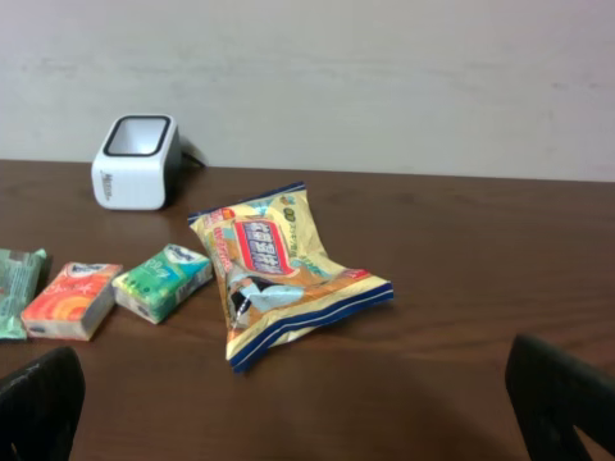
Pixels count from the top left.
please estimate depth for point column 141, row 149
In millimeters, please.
about 498 mm
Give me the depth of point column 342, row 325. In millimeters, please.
about 337 mm
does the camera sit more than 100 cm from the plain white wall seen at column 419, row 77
no
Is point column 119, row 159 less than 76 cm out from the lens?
yes
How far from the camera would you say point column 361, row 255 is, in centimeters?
about 42.6 cm
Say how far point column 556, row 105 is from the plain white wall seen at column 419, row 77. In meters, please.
about 0.180 m
